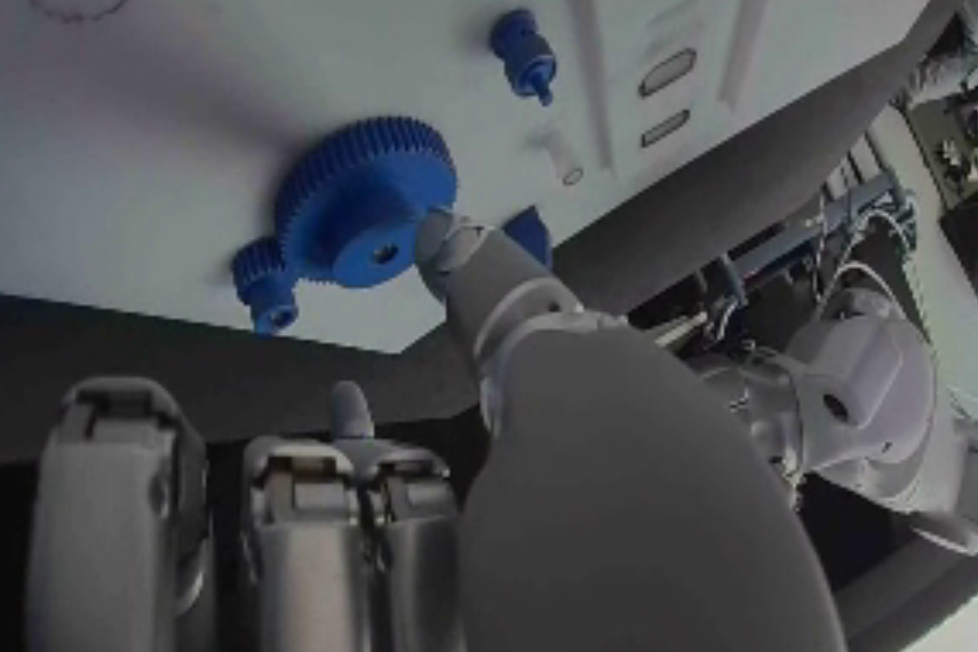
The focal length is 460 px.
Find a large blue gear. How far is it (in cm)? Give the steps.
Position in the image: (348, 214)
Opposite edges: (308, 276), (417, 122)
Apparent size = √((417 − 308)² + (276 − 122)²) = 189 px
True size ≈ 5.2 cm
Distance = focal length × true size / apparent size = 460 × 5.2 / 189 = 12.7 cm
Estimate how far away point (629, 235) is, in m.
0.33
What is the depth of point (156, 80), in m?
0.07
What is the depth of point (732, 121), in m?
0.21
